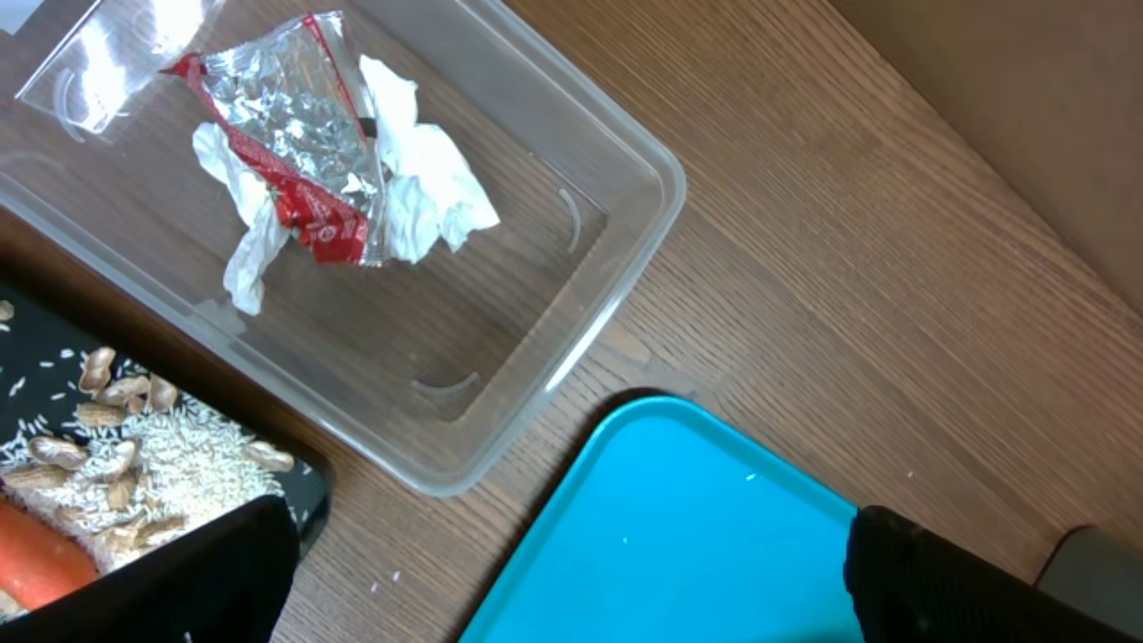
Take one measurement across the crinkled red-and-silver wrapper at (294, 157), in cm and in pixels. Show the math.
True size: about 10.7 cm
Opposite edges: (254, 41), (331, 262)
Apparent size = sqrt((331 - 254)^2 + (262 - 41)^2) = 234 px
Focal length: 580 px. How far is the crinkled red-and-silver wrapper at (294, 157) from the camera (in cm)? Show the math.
Depth = focal length * true size / apparent size = 580 * 10.7 / 234 = 26.5 cm
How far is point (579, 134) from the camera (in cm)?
28.8
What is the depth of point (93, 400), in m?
0.306
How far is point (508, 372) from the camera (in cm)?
34.8
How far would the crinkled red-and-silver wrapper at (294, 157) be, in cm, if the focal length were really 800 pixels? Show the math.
Depth = focal length * true size / apparent size = 800 * 10.7 / 234 = 36.6 cm
